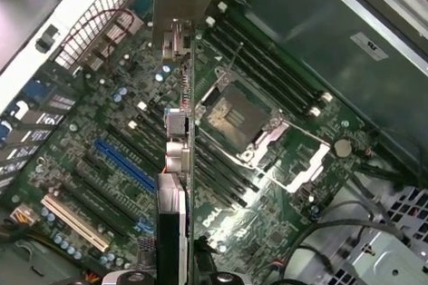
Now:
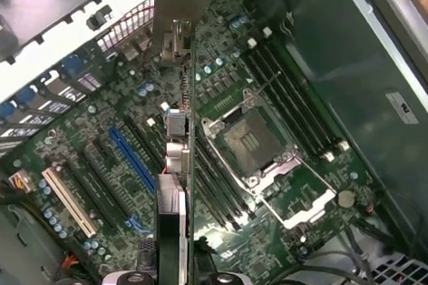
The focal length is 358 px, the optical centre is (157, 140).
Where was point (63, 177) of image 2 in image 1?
[63, 200]
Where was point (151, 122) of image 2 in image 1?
[133, 125]
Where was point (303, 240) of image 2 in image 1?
[311, 199]
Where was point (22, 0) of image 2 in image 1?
out of view
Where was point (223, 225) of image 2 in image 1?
[229, 205]
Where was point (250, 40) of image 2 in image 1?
[208, 18]
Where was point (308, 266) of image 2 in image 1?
[323, 223]
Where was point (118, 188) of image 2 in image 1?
[119, 196]
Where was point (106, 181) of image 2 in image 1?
[106, 193]
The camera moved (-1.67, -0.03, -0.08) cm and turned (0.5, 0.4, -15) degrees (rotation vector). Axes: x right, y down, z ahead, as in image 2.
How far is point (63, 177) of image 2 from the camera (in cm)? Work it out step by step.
Match in image 1: (63, 200)
Lens distortion: small
With the camera's turn undone = (63, 200) rotated by (-0.5, -0.4, 15) degrees = (47, 177)
Parallax in x = 47 - 63 = -16 px
Pixels from centre = 47 - 157 = -110 px
Depth = (focal length * move right - pixels from centre * move ahead) / parallax = (358 * (-1.67) - (-110) * (-0.08)) / (-16) = (-597.86 - 8.8) / (-16) = -606.66 / (-16) = 37.9 cm
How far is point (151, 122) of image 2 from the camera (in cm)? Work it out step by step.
Match in image 1: (133, 125)
Lens distortion: small
With the camera's turn undone = (133, 125) rotated by (-0.5, -0.4, 15) degrees = (135, 122)
Parallax in x = 135 - 151 = -16 px
Pixels from centre = 135 - 157 = -22 px
Depth = (focal length * move right - pixels from centre * move ahead) / parallax = (358 * (-1.67) - (-22) * (-0.08)) / (-16) = (-597.86 - 1.76) / (-16) = -599.62 / (-16) = 37.5 cm
